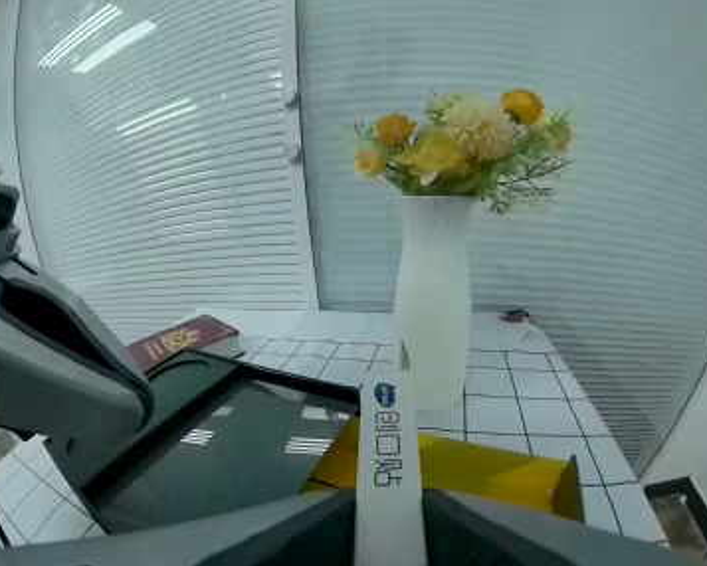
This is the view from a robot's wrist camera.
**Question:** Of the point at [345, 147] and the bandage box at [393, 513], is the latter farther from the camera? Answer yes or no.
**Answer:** no

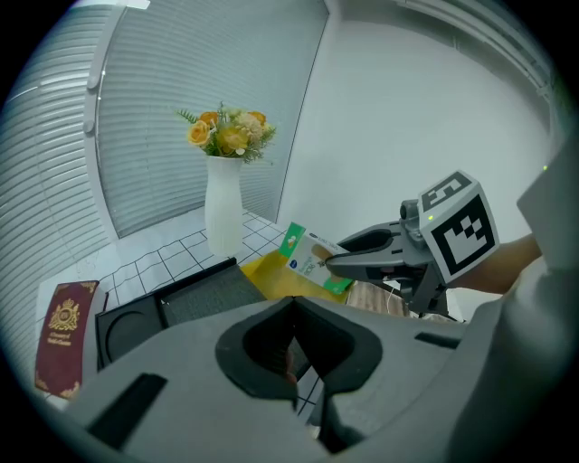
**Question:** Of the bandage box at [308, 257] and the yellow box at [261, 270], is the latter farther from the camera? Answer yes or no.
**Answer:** yes

